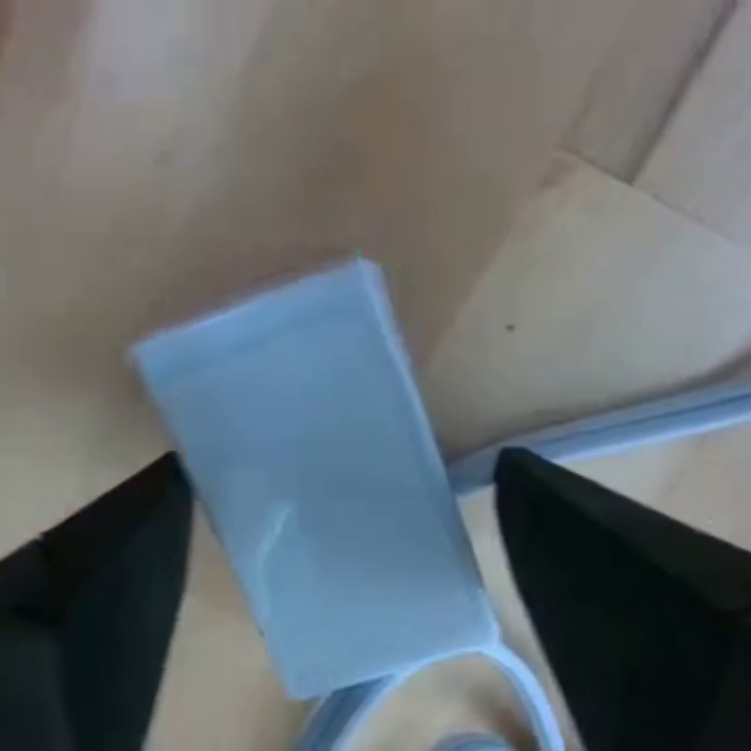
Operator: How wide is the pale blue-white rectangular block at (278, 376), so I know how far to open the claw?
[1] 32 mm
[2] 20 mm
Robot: 1
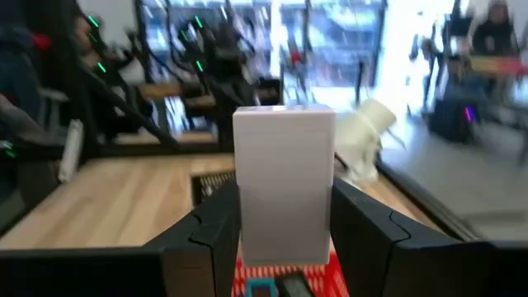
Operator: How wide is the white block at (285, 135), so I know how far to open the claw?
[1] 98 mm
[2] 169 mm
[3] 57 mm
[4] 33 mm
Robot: 4
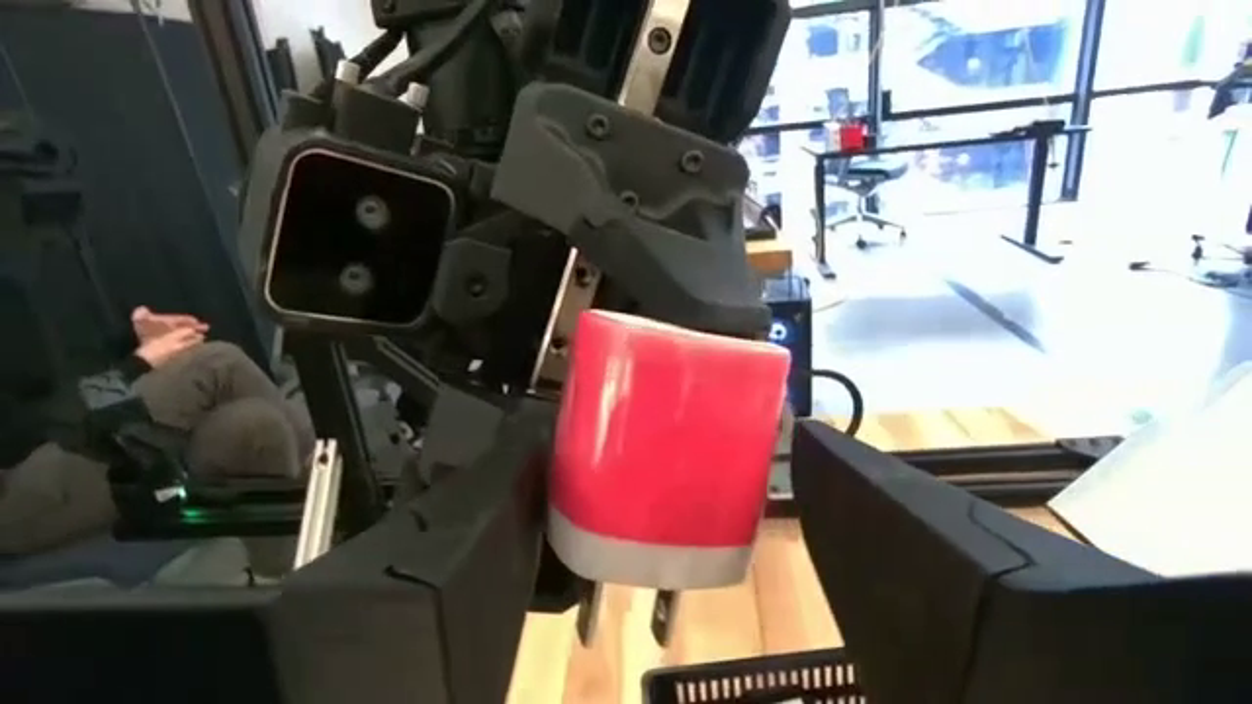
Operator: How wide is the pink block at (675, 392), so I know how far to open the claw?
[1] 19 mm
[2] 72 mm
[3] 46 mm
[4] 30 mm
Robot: 4
